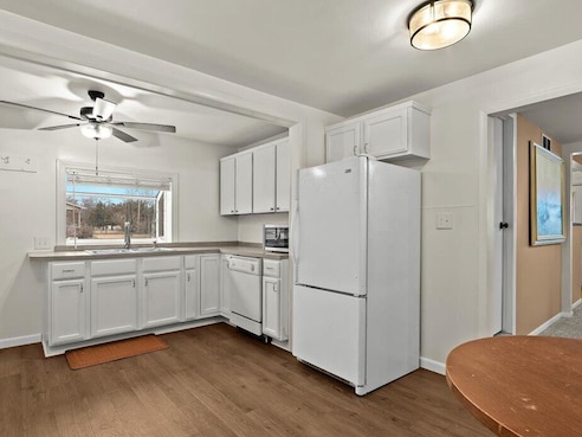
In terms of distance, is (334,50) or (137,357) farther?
(137,357)

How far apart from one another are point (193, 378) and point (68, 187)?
2564 millimetres

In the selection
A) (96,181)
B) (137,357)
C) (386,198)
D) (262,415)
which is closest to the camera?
(262,415)

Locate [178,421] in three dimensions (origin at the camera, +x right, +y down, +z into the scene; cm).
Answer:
(-70, 126, 212)

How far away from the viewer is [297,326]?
117 inches

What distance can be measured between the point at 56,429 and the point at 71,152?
280 cm

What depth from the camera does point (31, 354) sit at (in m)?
3.19

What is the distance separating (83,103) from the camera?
325 cm

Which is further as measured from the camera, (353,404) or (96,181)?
(96,181)

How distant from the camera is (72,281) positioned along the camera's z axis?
3.24 meters

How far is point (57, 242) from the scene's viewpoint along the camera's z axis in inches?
145

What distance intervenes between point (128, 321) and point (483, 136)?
368cm

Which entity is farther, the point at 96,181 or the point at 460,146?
the point at 96,181

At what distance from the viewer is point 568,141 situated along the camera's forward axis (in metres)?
4.48

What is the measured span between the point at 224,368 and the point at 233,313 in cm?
106

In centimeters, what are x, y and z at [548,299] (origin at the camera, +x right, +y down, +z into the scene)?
(305, 96, 405)

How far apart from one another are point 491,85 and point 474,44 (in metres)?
0.48

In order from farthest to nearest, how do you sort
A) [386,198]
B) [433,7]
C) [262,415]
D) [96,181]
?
[96,181], [386,198], [262,415], [433,7]

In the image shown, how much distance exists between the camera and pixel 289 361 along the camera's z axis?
121 inches

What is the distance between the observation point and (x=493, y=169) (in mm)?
2709

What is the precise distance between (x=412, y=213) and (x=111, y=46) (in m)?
2.49

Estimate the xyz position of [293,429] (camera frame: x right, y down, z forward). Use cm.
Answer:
(2, 126, 203)

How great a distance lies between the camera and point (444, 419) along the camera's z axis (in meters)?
2.12
